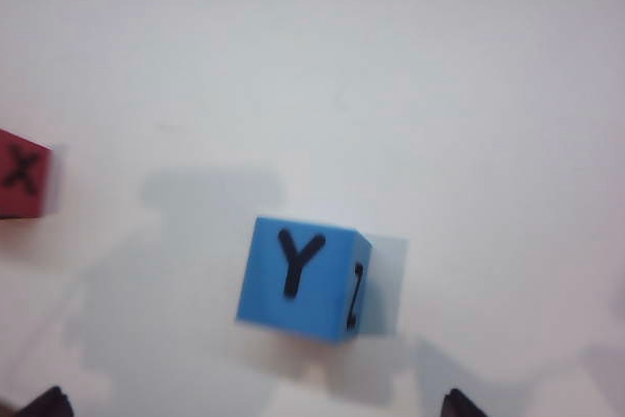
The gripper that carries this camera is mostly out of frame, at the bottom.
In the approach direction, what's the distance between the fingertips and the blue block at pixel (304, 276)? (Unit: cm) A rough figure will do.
11 cm forward.
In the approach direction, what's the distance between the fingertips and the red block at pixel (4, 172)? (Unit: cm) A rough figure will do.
21 cm forward.
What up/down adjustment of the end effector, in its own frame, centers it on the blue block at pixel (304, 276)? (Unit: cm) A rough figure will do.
It's 5 cm down in the gripper's frame.
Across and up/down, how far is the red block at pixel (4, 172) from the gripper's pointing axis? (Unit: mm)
Go 188 mm to the left and 51 mm down.
